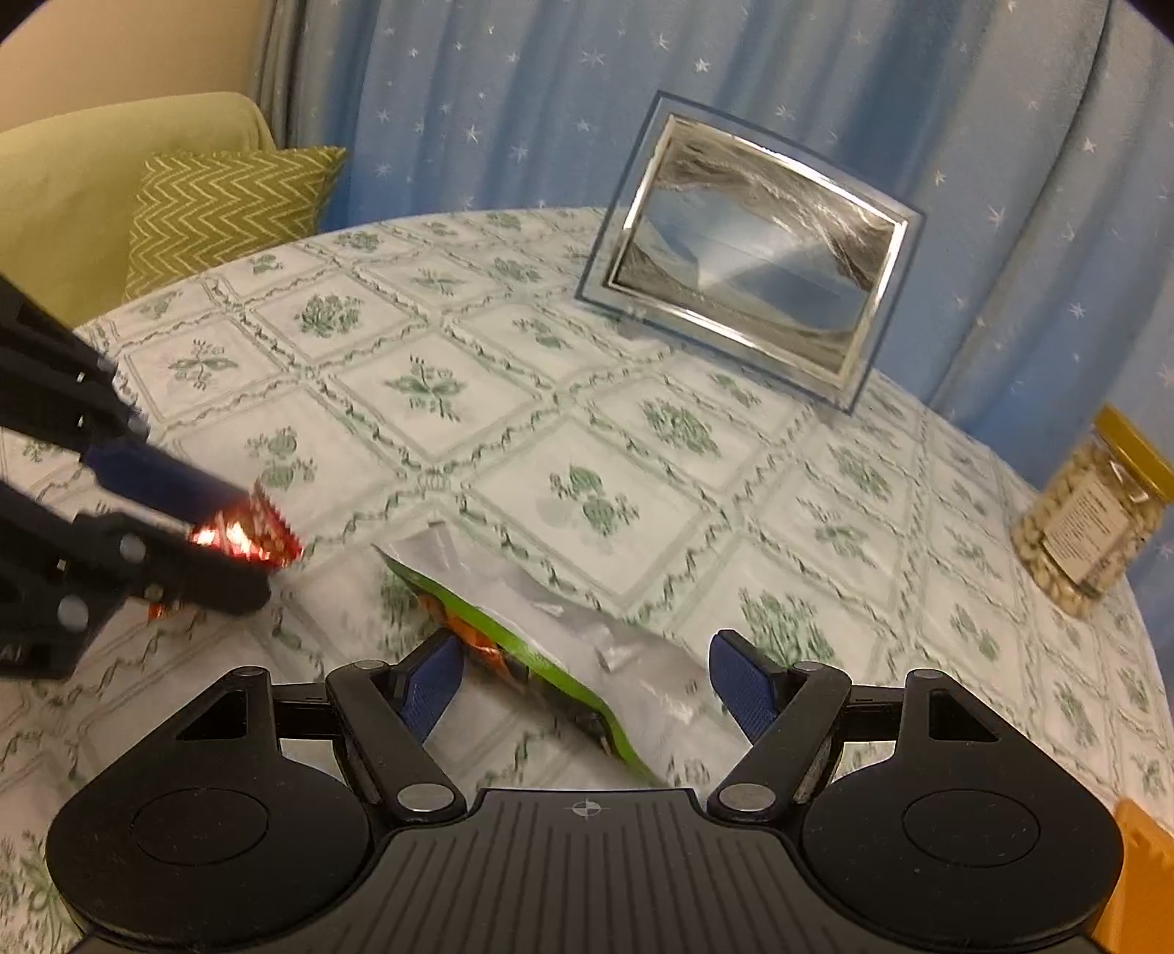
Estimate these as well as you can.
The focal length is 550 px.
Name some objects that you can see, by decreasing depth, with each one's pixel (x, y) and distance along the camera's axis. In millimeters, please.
- green chevron pillow: [194, 213]; 610 mm
- silver picture frame: [721, 232]; 344 mm

